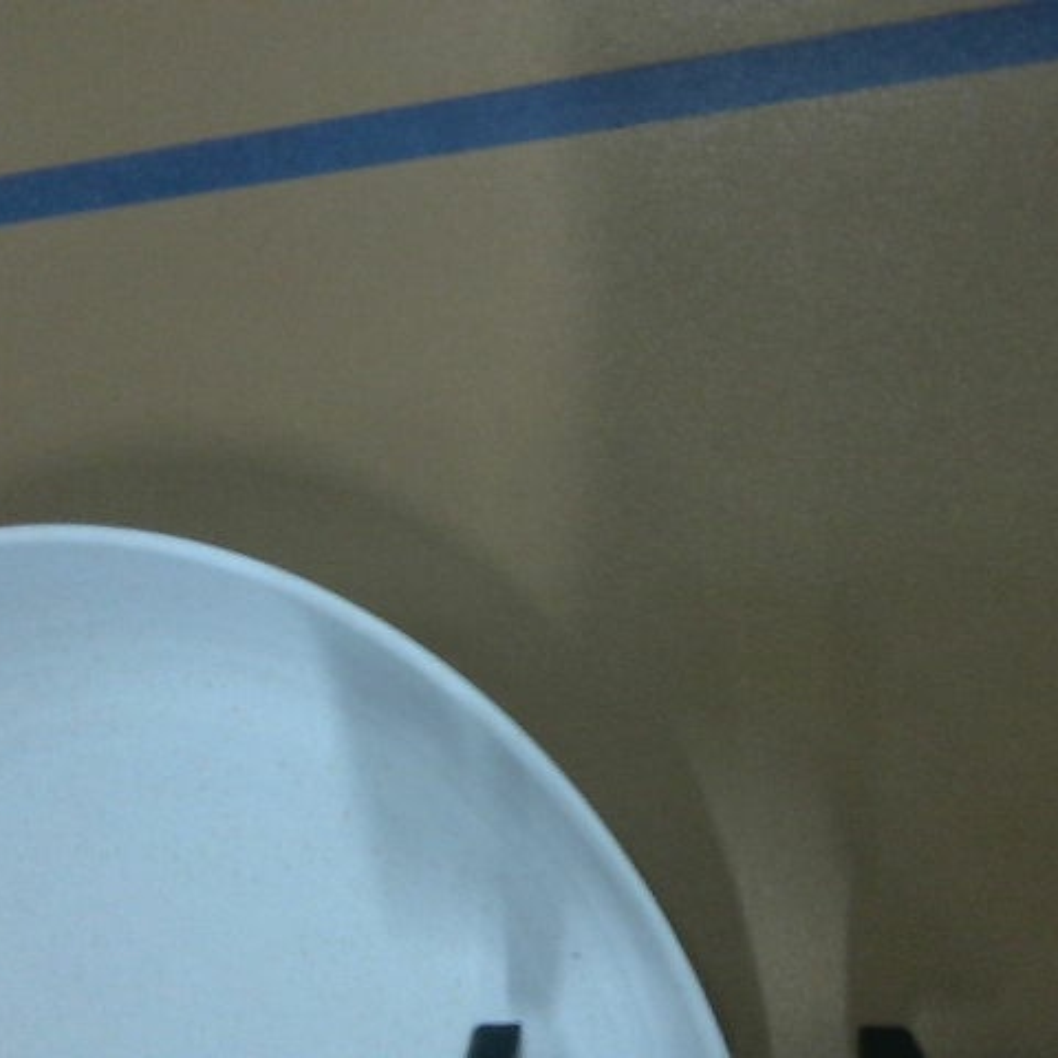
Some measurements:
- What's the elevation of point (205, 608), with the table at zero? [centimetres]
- about 2.3 centimeters
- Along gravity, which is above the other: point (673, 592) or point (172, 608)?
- point (172, 608)
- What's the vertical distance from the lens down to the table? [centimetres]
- about 17.2 centimeters
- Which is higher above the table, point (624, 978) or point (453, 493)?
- point (624, 978)
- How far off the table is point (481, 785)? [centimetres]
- about 2.0 centimeters
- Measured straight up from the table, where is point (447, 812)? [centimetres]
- about 1.6 centimeters
